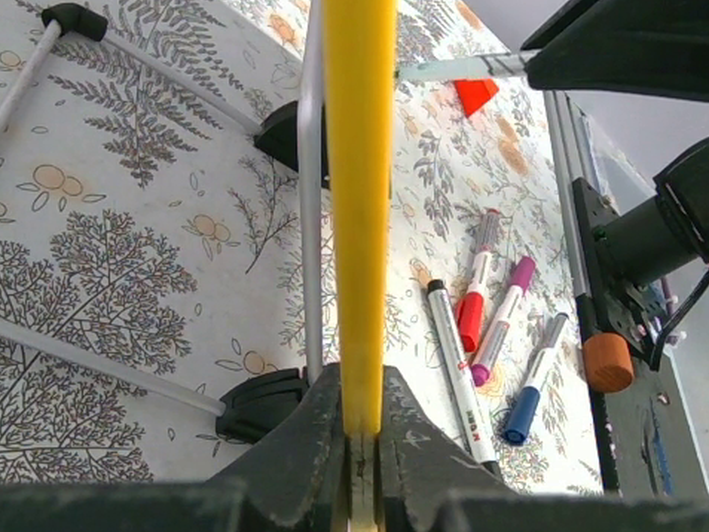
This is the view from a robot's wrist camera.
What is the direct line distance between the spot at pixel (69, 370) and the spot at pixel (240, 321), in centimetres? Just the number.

7.0

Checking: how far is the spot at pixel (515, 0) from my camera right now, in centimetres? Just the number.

70.9

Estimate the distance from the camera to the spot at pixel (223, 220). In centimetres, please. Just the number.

26.9

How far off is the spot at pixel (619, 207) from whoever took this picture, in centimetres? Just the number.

69.1

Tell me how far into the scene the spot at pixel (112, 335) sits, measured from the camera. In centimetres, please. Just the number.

20.6

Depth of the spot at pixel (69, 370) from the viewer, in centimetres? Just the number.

19.0

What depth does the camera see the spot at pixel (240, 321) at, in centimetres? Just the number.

24.5

